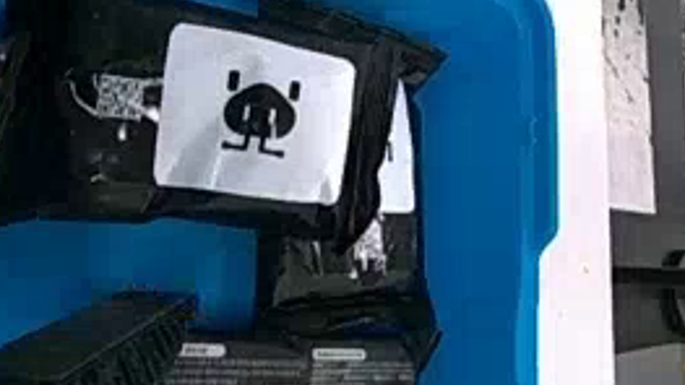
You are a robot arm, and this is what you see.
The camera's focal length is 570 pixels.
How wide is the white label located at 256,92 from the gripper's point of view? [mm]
About 65 millimetres.
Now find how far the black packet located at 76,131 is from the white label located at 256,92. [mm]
About 56 millimetres.
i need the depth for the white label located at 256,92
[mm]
About 194 millimetres.
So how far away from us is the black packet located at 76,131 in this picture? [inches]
About 6.7 inches.
